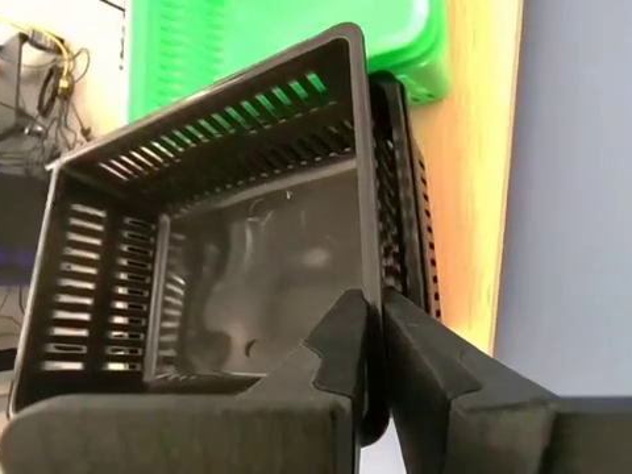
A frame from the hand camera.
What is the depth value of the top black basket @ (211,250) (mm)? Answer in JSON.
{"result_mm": 217}
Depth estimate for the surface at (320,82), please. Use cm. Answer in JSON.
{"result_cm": 15.1}
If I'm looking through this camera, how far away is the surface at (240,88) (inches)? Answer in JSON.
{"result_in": 6.2}
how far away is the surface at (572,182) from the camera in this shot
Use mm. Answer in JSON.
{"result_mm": 208}
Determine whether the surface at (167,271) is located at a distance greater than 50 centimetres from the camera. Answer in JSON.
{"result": false}
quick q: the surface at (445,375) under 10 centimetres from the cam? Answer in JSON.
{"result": true}
